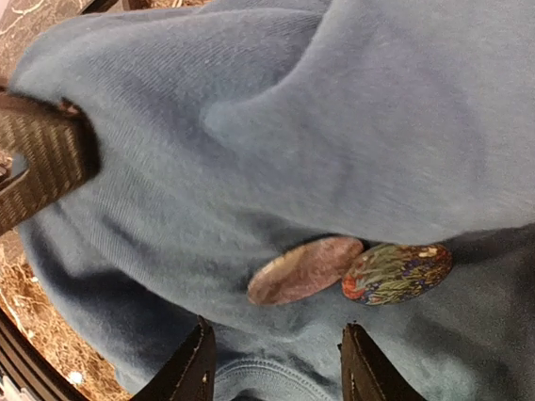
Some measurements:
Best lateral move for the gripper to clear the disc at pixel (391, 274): left.
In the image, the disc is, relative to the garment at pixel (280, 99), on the right.
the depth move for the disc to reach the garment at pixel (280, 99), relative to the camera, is closer
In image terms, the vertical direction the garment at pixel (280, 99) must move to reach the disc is down.
